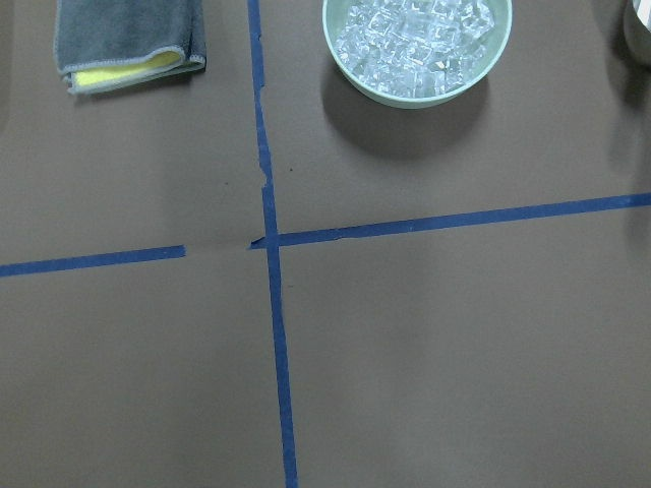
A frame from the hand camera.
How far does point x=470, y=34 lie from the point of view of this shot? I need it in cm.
Roughly 35.4 centimeters from the viewpoint.
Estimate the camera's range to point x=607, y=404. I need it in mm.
I'd say 351 millimeters.
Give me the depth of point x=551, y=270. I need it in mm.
About 364 millimeters from the camera.
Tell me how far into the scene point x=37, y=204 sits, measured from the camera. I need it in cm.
The depth is 39.6 centimeters.
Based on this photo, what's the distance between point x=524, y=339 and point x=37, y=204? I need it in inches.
I get 16.2 inches.
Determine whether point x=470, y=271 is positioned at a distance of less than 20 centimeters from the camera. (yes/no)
no
